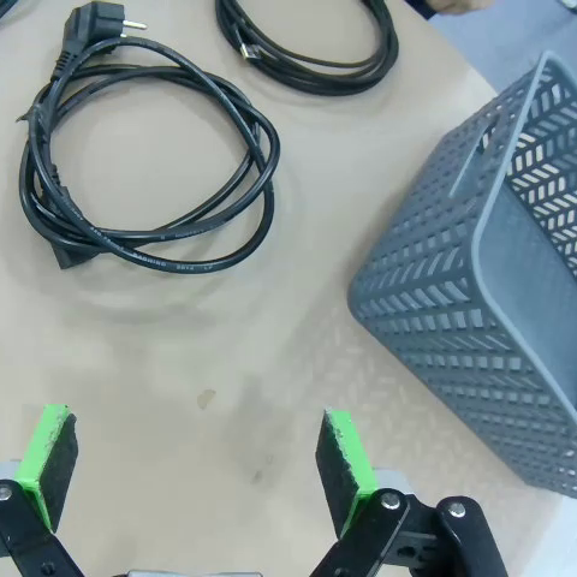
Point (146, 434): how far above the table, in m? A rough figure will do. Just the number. 0.00
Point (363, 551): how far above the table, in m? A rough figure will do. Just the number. 0.18
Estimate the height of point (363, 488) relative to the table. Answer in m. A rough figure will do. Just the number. 0.16
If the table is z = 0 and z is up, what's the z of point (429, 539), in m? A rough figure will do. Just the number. 0.18
